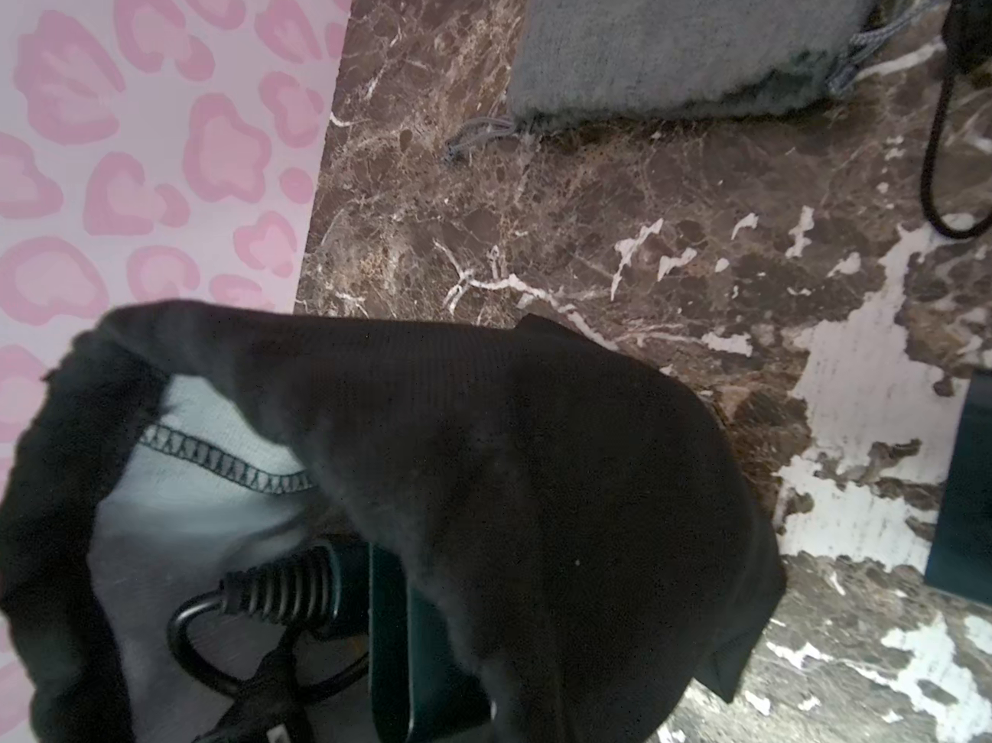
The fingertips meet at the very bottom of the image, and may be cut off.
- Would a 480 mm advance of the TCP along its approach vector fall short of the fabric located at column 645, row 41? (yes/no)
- No
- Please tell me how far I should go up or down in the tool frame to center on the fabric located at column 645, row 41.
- Up: 134 mm
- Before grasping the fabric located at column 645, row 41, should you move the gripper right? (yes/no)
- Yes
